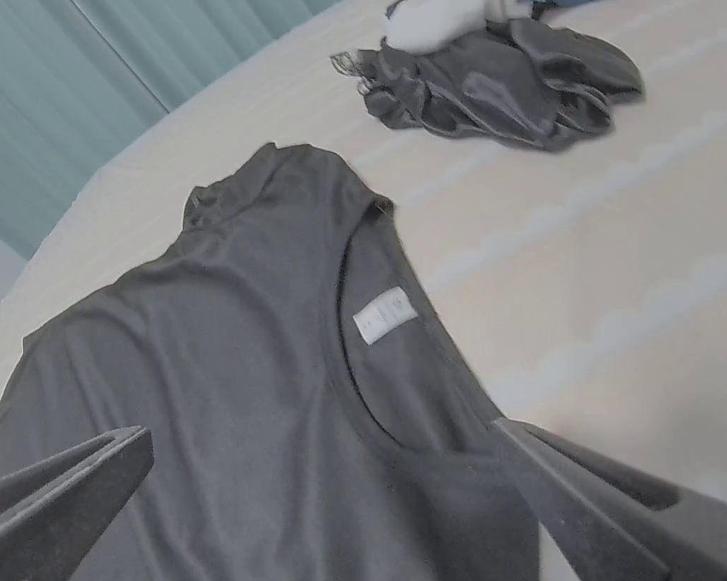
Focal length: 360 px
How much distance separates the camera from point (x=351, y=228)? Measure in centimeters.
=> 24.8 cm
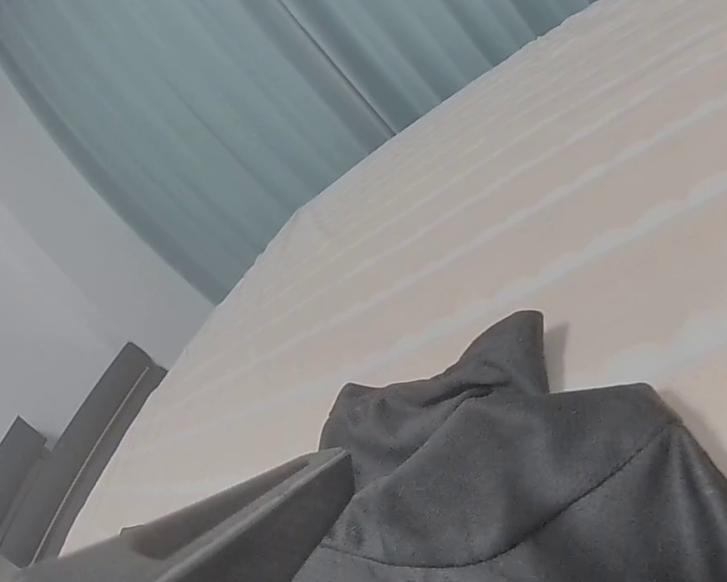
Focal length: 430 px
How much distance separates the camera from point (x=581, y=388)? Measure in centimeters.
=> 14.7 cm
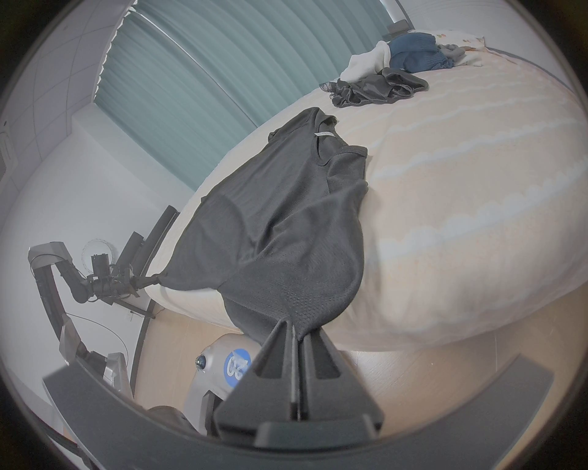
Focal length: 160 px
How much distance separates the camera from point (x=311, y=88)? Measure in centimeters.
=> 113.6 cm
